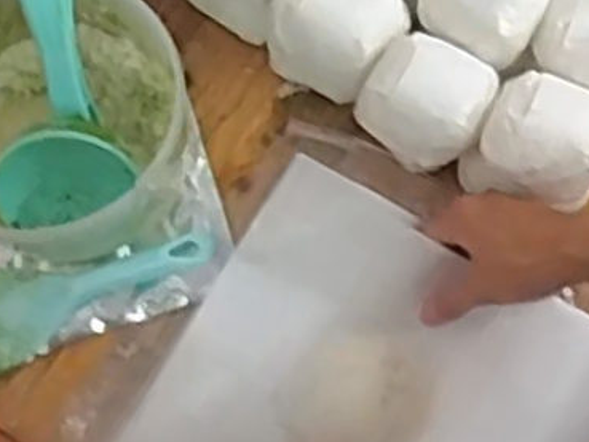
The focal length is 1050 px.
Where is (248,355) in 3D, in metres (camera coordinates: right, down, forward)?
(-0.029, 0.087, 0.698)

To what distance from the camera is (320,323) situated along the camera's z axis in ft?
2.288

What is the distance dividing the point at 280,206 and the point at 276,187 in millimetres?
13

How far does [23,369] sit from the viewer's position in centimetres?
72.3

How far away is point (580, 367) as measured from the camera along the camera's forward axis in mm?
695

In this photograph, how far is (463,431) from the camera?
68.9 cm

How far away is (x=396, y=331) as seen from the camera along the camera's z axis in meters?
0.694

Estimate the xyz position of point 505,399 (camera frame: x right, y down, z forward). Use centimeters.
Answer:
(14.0, 11.9, 69.2)

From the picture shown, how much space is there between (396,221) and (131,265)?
179mm

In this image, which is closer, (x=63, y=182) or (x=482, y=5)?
(x=482, y=5)

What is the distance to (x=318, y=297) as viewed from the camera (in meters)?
0.700

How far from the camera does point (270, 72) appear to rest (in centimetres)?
74.8

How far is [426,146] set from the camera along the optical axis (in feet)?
2.164

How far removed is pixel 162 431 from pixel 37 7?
273 millimetres

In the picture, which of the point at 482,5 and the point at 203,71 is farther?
the point at 203,71

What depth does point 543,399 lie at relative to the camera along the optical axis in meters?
0.694

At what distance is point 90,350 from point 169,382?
6.2cm

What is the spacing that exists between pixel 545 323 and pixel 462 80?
0.565 feet

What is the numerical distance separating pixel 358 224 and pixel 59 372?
0.718 ft

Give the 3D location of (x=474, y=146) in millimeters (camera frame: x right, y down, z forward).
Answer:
(117, -49, 674)
